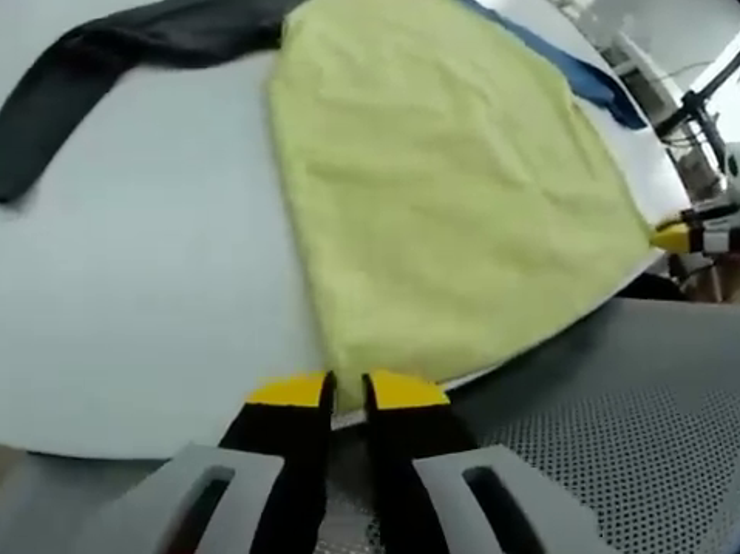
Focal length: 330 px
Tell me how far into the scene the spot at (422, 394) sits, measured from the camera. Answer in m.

~0.101 m.

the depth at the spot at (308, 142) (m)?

~0.166 m.

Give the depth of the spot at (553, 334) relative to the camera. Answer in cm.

~18.2 cm.

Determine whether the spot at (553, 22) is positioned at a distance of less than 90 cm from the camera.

Yes.

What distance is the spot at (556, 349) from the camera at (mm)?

~180 mm.

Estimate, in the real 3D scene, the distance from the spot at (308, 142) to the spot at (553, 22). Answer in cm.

~66.1 cm.

